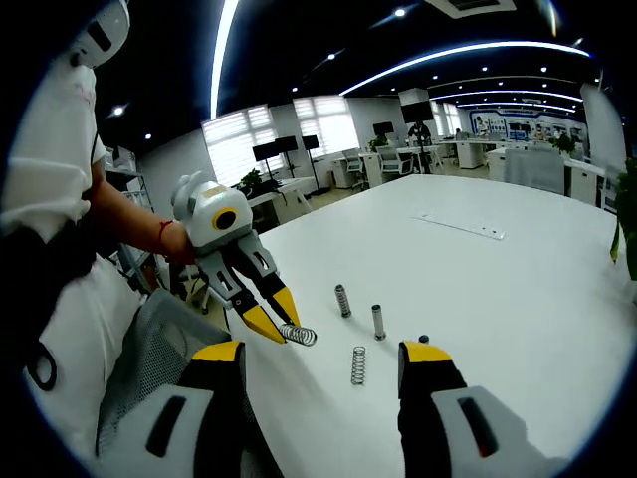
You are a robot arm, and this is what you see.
Camera-to-surface at <325, 143> range? A rough figure will do.
16 feet
Is the surface at <465, 142> nearer to the point the photo was taken from than the surface at <311, 389>?
no
At what distance from the camera does the surface at <485, 202> appear? A rough figure will do.
2 feet
depth of the surface at <210, 121>
A rough figure will do.
12 feet
